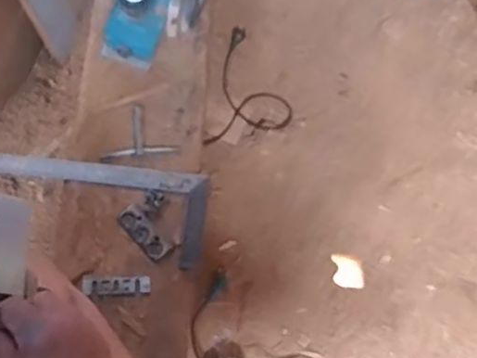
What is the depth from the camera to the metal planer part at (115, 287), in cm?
78.4
